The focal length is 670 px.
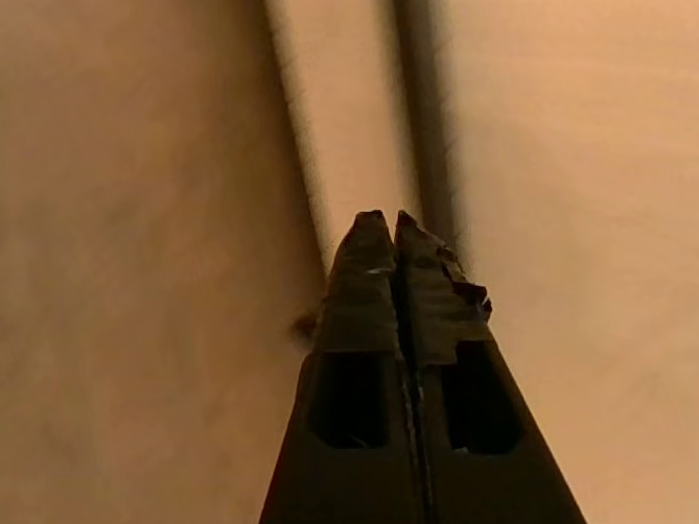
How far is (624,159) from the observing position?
0.23 meters

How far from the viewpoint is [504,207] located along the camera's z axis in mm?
289

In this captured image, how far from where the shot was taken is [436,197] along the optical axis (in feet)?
1.06

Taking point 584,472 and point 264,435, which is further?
point 264,435

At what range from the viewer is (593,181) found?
0.808 feet

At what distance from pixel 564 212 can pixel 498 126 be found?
0.04 metres

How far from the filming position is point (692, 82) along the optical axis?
0.666 feet

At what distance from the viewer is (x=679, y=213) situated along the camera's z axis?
0.23 m

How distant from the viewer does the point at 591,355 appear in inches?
11.15

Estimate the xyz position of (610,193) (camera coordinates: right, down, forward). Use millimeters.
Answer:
(93, -24, 243)

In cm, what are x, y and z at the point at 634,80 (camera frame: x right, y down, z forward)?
(9.0, -5.8, 21.7)

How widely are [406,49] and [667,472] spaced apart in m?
0.21

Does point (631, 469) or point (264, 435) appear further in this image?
point (264, 435)

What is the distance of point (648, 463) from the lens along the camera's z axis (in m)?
0.28

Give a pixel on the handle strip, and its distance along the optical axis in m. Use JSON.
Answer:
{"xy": [424, 106], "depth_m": 0.303}

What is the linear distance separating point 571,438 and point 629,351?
0.225 feet

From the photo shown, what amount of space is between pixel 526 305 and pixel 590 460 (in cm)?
8.0

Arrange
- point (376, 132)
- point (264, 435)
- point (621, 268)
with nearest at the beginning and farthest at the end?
point (621, 268) < point (376, 132) < point (264, 435)
